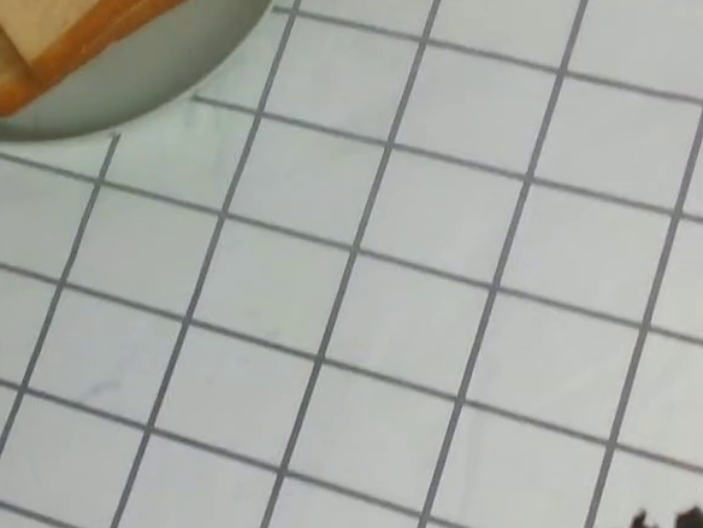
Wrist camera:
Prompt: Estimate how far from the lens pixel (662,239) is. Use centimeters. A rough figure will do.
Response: approx. 37 cm

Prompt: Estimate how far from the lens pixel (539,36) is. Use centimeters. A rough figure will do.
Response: approx. 39 cm

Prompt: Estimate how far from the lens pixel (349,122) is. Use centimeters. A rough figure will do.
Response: approx. 39 cm

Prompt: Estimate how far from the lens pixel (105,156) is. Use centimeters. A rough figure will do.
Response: approx. 40 cm

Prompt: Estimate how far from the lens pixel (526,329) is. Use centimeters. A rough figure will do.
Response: approx. 37 cm

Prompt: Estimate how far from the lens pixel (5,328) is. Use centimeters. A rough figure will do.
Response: approx. 38 cm

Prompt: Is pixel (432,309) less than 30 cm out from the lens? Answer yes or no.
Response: no

